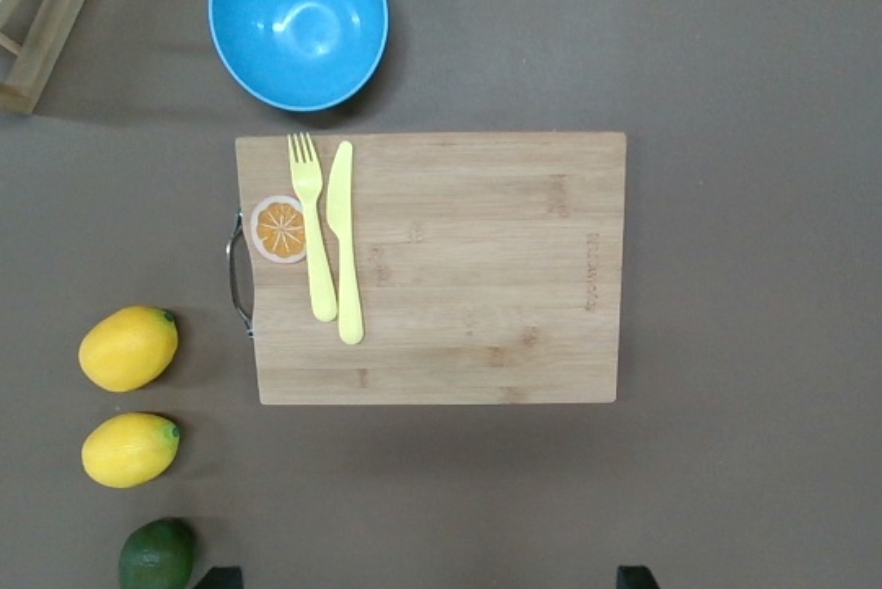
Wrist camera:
Determine whether the orange at (276, 227) is narrower than 4 inches. Reply YES or NO. -> YES
I want to know how far the orange at (276, 227) is from the camera. Give it in inches. Roughly is fine. -> 21 inches
